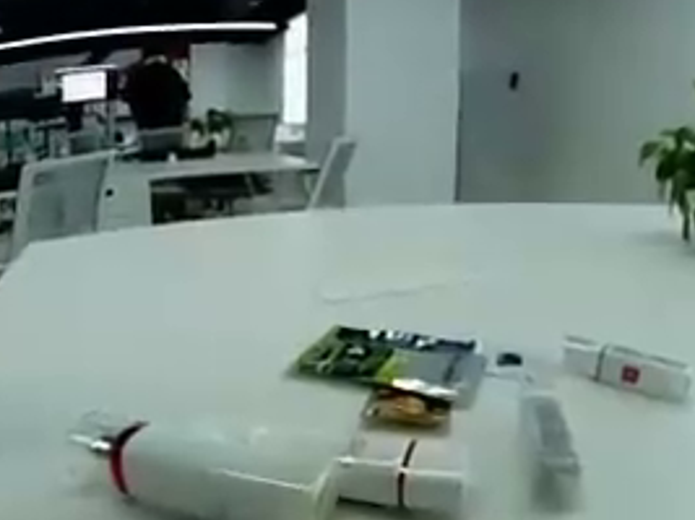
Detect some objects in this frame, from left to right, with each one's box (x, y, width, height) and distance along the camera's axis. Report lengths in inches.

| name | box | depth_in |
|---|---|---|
| computer monitor | [60, 68, 49, 36] | 173.4 |
| mesh office chair | [229, 114, 50, 39] | 148.8 |
| mesh office chair | [307, 138, 50, 73] | 84.7 |
| white cylindrical tube | [338, 434, 128, 83] | 11.5 |
| small white box | [562, 335, 130, 68] | 16.3 |

